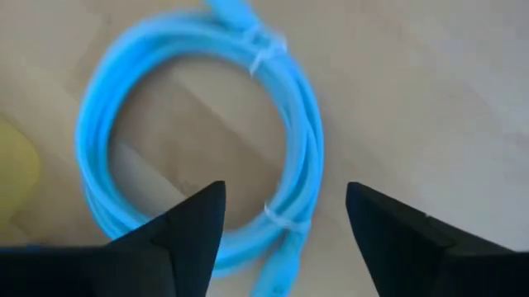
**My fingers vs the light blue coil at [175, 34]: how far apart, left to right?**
5.2 centimetres to the left

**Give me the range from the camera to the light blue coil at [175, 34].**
12.6 centimetres

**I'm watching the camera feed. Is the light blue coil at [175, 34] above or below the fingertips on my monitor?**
above

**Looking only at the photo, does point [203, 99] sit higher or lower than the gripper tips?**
higher

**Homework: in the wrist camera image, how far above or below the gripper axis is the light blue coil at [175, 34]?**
6.2 centimetres up

